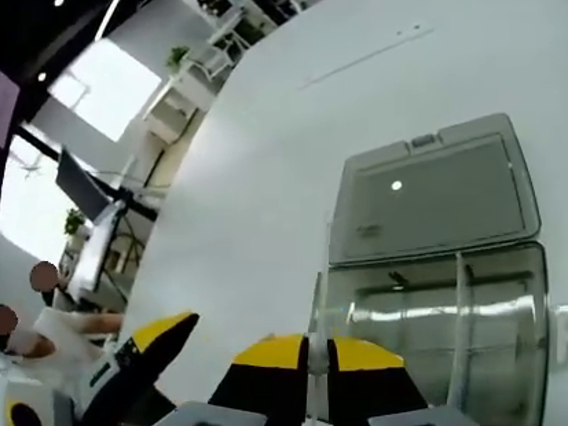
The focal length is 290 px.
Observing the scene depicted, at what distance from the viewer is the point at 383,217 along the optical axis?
0.741 feet

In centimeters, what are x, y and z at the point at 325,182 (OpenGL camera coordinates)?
(4.9, 3.7, -34.2)

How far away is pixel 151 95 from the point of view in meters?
4.651

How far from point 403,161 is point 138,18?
637.9 cm

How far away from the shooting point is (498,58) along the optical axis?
23.3 centimetres

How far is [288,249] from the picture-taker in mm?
331

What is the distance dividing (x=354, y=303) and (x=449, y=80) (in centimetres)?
27.1

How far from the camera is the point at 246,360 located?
8.7cm

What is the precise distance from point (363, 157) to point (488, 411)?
0.245 meters

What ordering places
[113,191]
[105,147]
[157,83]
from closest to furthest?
[113,191]
[105,147]
[157,83]

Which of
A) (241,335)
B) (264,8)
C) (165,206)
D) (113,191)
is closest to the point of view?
(241,335)

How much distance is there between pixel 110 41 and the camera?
406.2cm

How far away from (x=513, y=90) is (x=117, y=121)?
5.359 metres

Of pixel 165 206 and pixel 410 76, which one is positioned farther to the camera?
pixel 165 206

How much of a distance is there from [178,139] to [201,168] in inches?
167.61

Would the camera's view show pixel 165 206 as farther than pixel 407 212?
Yes

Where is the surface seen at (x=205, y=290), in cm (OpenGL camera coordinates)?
(-11.9, -11.5, -41.4)

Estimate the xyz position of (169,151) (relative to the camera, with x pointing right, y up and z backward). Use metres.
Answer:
(-1.933, 1.004, -4.552)

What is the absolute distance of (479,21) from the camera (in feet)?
0.907

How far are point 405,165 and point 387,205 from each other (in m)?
0.041

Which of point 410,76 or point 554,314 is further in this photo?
point 410,76

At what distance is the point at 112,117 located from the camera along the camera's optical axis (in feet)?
13.850

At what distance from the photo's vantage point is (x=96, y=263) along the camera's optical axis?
2.228 ft
